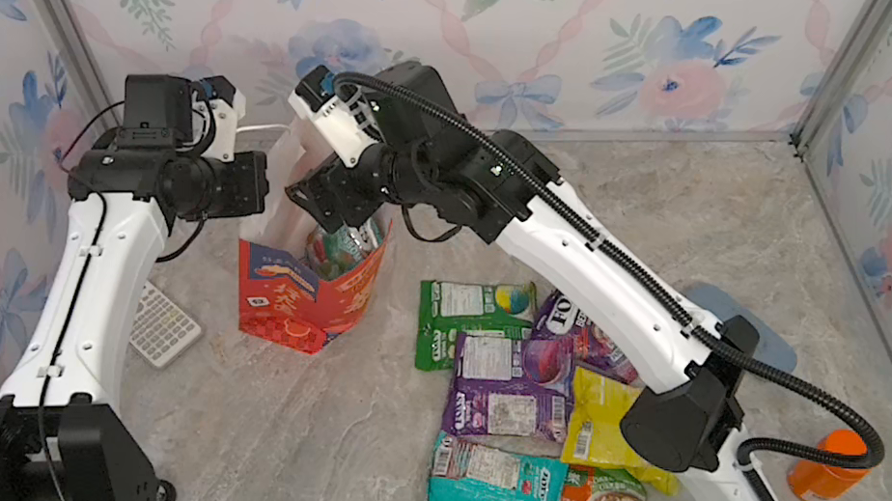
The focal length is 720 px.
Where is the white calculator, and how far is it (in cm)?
(162, 329), 98.0 cm
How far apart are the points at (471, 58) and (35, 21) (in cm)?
64.7
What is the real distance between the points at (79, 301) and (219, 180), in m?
0.240
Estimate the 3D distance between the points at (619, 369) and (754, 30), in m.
0.575
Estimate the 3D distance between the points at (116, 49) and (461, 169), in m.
0.790
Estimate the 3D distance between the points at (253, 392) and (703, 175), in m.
0.785
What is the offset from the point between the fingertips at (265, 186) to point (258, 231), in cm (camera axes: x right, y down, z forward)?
-0.4, 5.2, -2.2
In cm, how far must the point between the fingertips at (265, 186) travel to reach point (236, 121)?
10.9
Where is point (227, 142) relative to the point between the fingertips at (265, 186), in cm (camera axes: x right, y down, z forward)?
-1.8, -4.2, -10.1
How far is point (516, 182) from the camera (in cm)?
56.7
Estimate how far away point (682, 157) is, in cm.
120.9
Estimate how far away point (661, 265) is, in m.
1.066
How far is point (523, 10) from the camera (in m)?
1.083
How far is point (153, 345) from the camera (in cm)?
96.2
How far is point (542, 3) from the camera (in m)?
1.078
